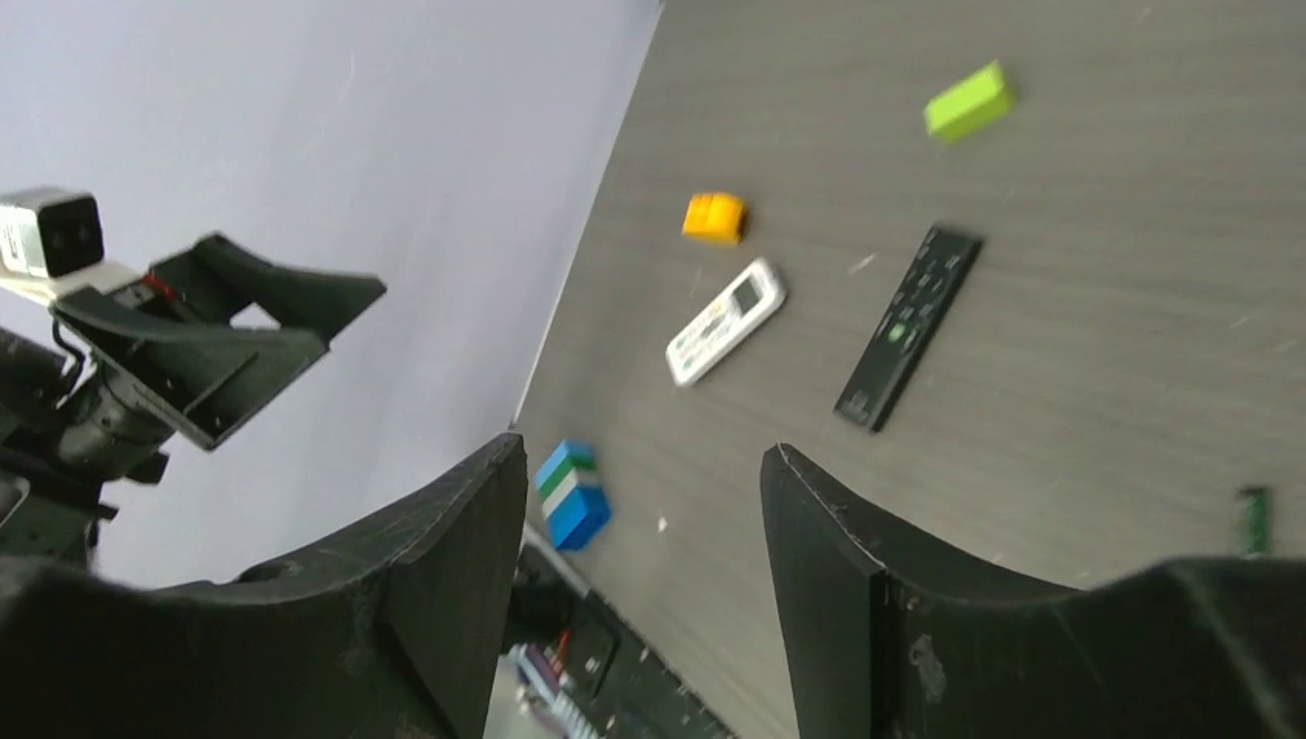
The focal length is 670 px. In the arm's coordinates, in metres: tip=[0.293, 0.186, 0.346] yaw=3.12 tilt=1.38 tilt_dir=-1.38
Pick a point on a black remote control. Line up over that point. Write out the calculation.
Black remote control: at (949, 250)
Where the gripper would land: (1110, 569)
Error right in the image ≈ -0.043 m
Error up in the image ≈ 0.215 m
Image right, in the arm's axes = (cos(yaw), sin(yaw)) = (cos(3.12), sin(3.12)) = (-1.000, 0.022)
Image up, in the arm's axes = (-sin(yaw), cos(yaw)) = (-0.022, -1.000)
Move = error right × image right + error up × image up = -0.043 × (-1.000, 0.022) + 0.215 × (-0.022, -1.000) = (0.038, -0.216) m
New position = tip + move = (0.293, 0.186) + (0.038, -0.216) = (0.331, -0.030) m
Distance to move = √(0.038² + (-0.216)²) = 0.219 m
Lined up to begin with (within 0.02 m)? 0.219 ≥ 0.02, so no
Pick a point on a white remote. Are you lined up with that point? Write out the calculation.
White remote: at (746, 304)
Where the gripper would land: (1110, 569)
Error right in the image ≈ -0.217 m
Error up in the image ≈ 0.239 m
Image right, in the arm's axes = (cos(yaw), sin(yaw)) = (cos(3.12), sin(3.12)) = (-1.000, 0.022)
Image up, in the arm's axes = (-sin(yaw), cos(yaw)) = (-0.022, -1.000)
Move = error right × image right + error up × image up = -0.217 × (-1.000, 0.022) + 0.239 × (-0.022, -1.000) = (0.212, -0.244) m
New position = tip + move = (0.293, 0.186) + (0.212, -0.244) = (0.505, -0.058) m
Distance to move = √(0.212² + (-0.244)²) = 0.323 m
Lined up (within 0.02 m)? 0.323 ≥ 0.02, so no
